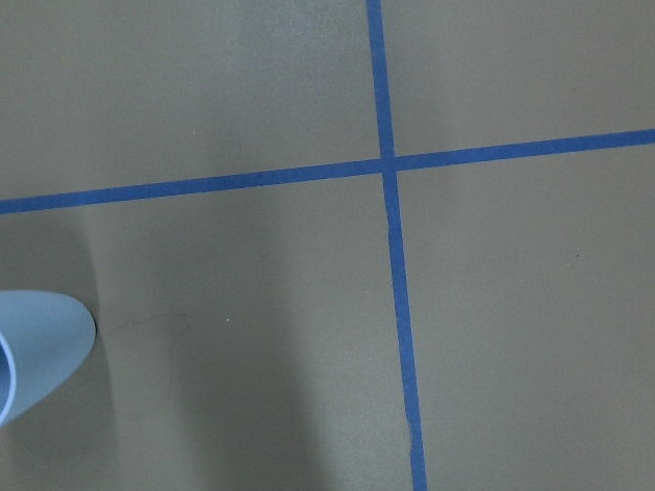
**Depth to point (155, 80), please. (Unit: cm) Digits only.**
34.1

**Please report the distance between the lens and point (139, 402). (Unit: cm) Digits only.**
35.0

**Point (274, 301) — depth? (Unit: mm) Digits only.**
345

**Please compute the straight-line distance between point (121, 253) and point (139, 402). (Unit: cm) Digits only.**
10.9

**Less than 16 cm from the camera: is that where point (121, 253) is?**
no

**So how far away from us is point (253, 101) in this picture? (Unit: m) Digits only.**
0.340

